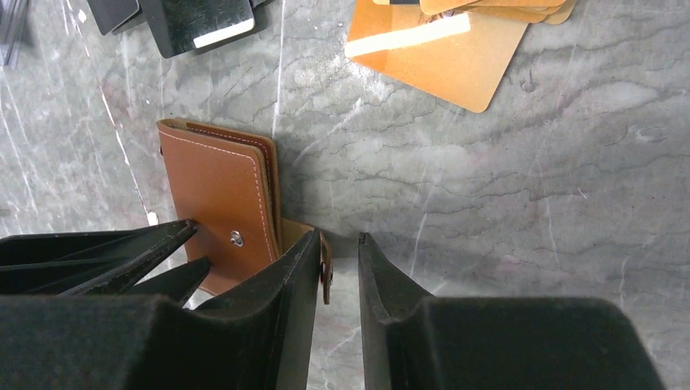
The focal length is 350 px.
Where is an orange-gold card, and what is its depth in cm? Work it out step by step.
Position in the image: (444, 52)
Edges: (350, 28), (505, 68)
Size in pixels = sqrt((505 - 350)^2 + (68 - 28)^2) = 160 px
Actual size ≈ 5.4 cm
Depth = focal length * actual size / size in pixels = 350 * 5.4 / 160 = 11.8 cm
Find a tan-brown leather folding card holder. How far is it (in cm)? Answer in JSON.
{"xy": [221, 160], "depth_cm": 15.6}
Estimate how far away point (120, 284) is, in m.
0.149
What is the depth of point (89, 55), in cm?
20.6
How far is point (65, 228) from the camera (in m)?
0.325
